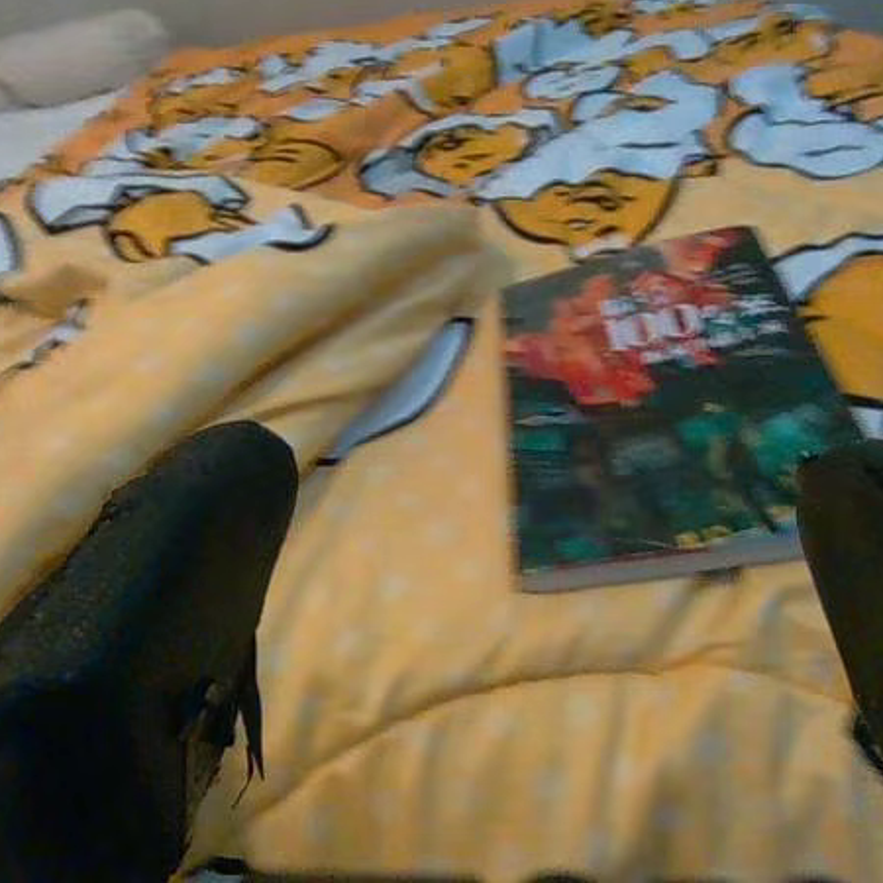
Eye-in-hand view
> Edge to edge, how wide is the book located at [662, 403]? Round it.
0.14 m
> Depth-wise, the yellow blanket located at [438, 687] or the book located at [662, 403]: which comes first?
the yellow blanket
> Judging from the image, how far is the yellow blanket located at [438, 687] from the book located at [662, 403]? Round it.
0.15 m
